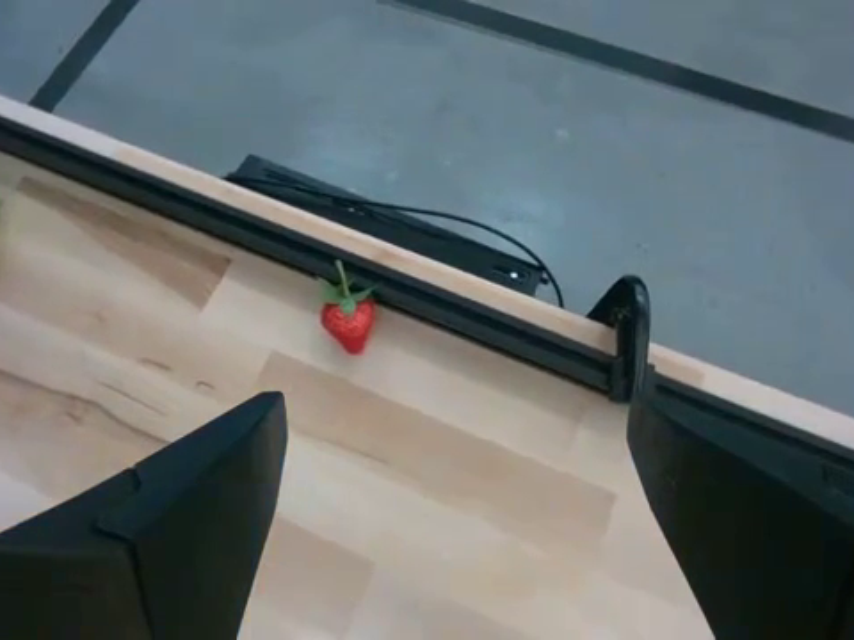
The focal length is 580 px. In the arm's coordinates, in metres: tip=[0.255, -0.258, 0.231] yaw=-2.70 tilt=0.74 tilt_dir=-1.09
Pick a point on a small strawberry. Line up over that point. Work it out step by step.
Small strawberry: pixel (347, 320)
Where the gripper would land: (455, 507)
Error right in the picture ~ -0.062 m
Error up in the picture ~ 0.103 m
Picture right, in the arm's axes = (cos(yaw), sin(yaw)) = (cos(-2.70), sin(-2.70)) = (-0.904, -0.427)
Picture up, in the arm's axes = (-sin(yaw), cos(yaw)) = (0.427, -0.904)
Move = error right * picture right + error up * picture up = -0.062 * (-0.904, -0.427) + 0.103 * (0.427, -0.904) = (0.100, -0.067) m
Target = tip + move = (0.255, -0.258) + (0.100, -0.067) = (0.355, -0.325) m
Distance to move = sqrt(0.100**2 + (-0.067)**2) = 0.120 m
Lined up already (within 0.02 m)? 0.120 >= 0.02, so no
